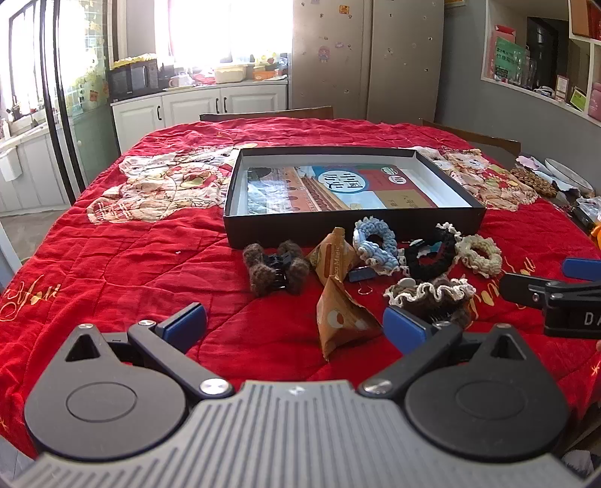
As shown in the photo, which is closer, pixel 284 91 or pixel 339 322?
pixel 339 322

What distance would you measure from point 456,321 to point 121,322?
11.17 inches

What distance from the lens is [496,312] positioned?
215mm

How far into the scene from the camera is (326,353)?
189mm

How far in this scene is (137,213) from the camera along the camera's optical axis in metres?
0.353

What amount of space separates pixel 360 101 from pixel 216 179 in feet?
4.385

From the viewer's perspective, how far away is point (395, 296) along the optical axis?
225mm

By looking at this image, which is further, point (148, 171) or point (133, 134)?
point (133, 134)

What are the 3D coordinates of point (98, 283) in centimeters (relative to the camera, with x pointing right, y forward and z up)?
(-21.2, 24.1, -4.8)

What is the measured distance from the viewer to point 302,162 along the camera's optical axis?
0.460 meters

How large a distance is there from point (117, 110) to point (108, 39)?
70.7 centimetres

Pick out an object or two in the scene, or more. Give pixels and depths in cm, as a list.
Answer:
- red quilt (131, 262): 27.3 cm
- open black box (353, 191): 39.5 cm

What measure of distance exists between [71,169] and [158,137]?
1400 mm

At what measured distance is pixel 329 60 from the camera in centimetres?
131.2

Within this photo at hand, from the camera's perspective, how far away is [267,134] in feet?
2.084

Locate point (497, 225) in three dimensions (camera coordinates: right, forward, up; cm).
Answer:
(29.5, 33.7, 1.9)

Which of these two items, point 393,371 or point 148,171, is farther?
point 148,171

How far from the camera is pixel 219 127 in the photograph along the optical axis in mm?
683
